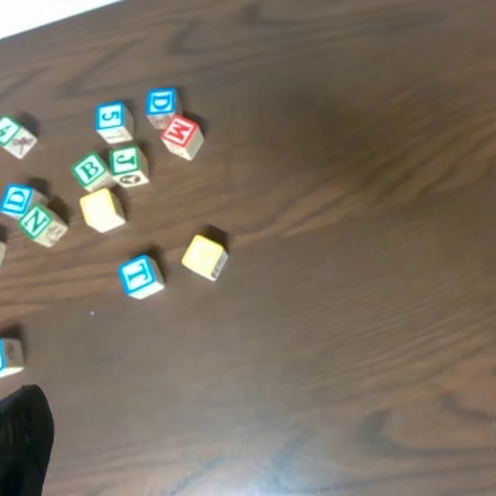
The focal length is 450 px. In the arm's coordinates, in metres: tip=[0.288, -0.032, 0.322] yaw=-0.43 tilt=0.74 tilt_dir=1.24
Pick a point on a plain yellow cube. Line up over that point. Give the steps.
Plain yellow cube: pixel (205, 256)
Spot straight below the gripper: (296, 391)
Error right in the picture: about -0.081 m
Error up in the picture: about 0.120 m
Picture right, in the arm's axes = (cos(yaw), sin(yaw)) = (cos(-0.43), sin(-0.43)) = (0.909, -0.417)
Picture up, in the arm's axes = (-sin(yaw), cos(yaw)) = (0.417, 0.909)
Move = error right * picture right + error up * picture up = -0.081 * (0.909, -0.417) + 0.120 * (0.417, 0.909) = (-0.024, 0.143) m
Target = tip + move = (0.288, -0.032) + (-0.024, 0.143) = (0.264, 0.111) m
Distance to move = sqrt((-0.024)^2 + 0.143^2) = 0.145 m
Already lined up (within 0.02 m)? 0.145 >= 0.02, so no
